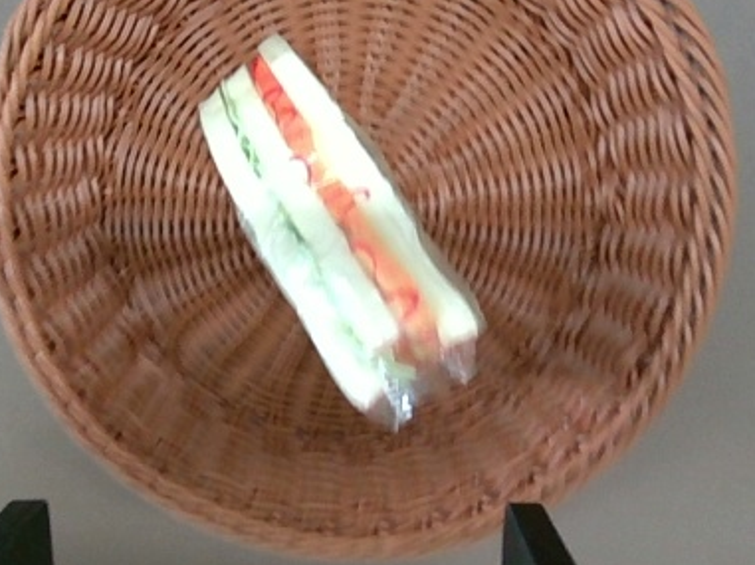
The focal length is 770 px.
Q: Work out how far the gripper fingertips are from the basket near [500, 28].
A: Approximately 23.3 centimetres.
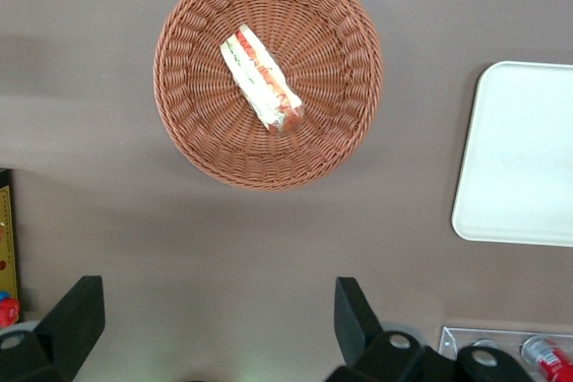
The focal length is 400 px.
Q: Work out how far the gripper fingertips are from the basket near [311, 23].
A: Approximately 44.2 centimetres.
